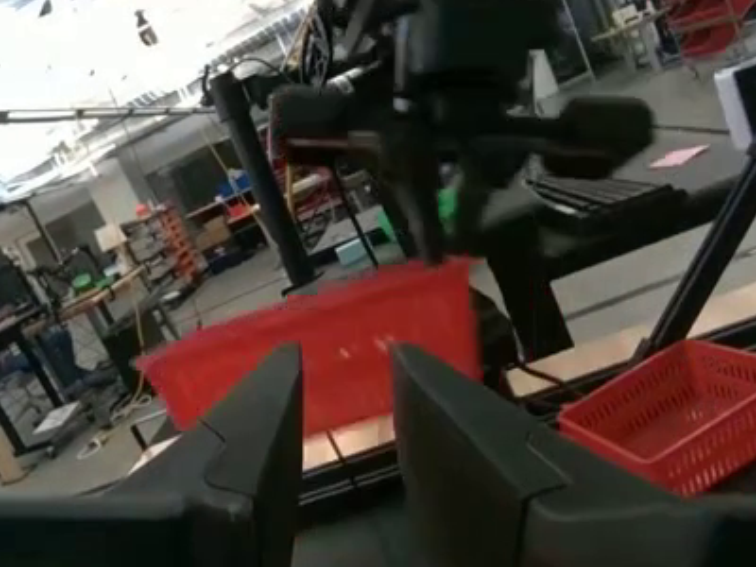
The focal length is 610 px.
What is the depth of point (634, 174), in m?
1.025
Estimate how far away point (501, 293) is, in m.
1.012
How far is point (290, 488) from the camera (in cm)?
8.8
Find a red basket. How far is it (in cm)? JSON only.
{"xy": [675, 395], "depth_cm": 55.8}
